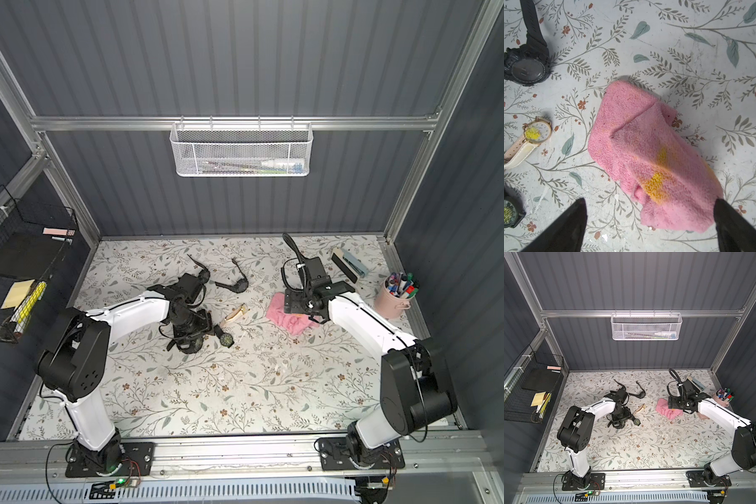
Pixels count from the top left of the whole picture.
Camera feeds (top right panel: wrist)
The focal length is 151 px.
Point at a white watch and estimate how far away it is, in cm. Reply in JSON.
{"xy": [537, 131], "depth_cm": 21.2}
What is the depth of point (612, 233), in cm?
20.4
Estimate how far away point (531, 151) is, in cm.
21.7
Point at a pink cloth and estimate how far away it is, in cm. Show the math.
Location: (648, 156)
Edge pixels: (604, 95), (706, 229)
Size in the image = √((706 - 604)² + (229 - 95)²) = 168 px
True size ≈ 17.9 cm
Depth = focal length · true size / size in the image = 151 · 17.9 / 168 = 16.1 cm
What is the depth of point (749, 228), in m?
0.07
